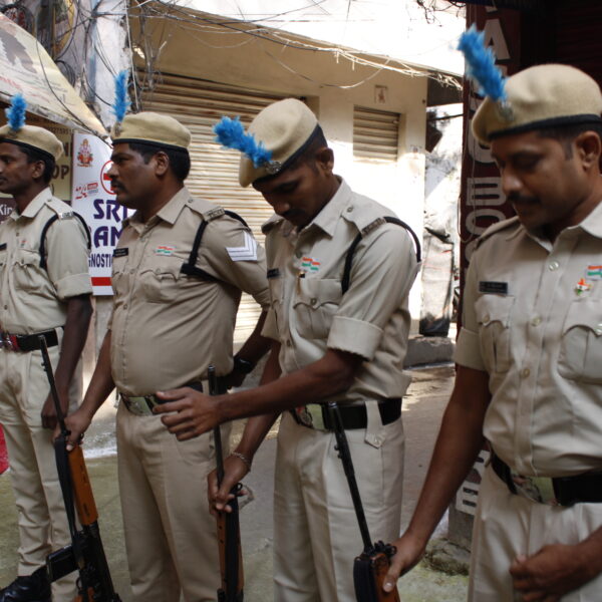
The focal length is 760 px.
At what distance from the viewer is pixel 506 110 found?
5.25 feet

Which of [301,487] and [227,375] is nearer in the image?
[301,487]

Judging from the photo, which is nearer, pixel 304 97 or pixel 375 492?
pixel 375 492

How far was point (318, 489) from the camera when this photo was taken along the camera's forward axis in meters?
2.28

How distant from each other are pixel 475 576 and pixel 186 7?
602 centimetres

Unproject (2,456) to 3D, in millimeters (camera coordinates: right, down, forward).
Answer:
(-2299, 1194, 5852)

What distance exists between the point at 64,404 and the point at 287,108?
1.98 meters

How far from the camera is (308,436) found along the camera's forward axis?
2.34 meters

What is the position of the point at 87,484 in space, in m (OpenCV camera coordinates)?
(-0.89, 0.77, 3.19)

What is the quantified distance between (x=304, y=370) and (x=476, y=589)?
2.42ft

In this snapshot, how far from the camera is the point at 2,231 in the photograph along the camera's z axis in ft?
12.8

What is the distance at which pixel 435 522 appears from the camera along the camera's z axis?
1908 mm

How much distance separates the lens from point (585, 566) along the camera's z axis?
153 cm

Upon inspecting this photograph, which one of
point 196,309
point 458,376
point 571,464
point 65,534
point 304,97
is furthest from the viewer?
point 304,97

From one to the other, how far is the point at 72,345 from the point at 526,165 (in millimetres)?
2592

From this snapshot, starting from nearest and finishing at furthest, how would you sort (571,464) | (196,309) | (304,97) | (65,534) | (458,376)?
(571,464) < (458,376) < (196,309) < (65,534) < (304,97)

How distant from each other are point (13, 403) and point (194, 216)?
1497 mm

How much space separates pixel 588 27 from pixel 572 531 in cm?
280

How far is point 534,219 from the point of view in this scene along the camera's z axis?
164cm

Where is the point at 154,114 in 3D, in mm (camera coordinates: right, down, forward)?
(-607, -768, 3137)

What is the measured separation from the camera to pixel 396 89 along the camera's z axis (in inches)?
372

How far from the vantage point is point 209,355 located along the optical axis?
2.96 meters

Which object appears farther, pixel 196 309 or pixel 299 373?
pixel 196 309
